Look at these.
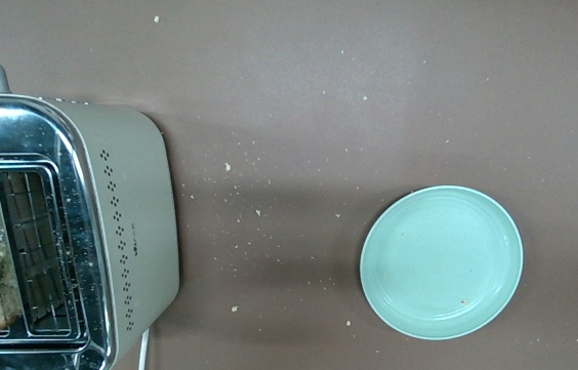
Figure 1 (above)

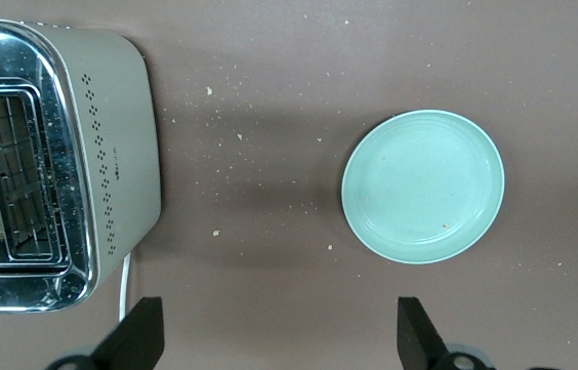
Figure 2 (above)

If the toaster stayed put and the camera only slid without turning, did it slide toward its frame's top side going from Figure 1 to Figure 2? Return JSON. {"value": "no"}
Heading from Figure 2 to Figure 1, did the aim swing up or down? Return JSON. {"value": "up"}
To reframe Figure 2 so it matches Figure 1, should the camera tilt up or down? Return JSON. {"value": "up"}
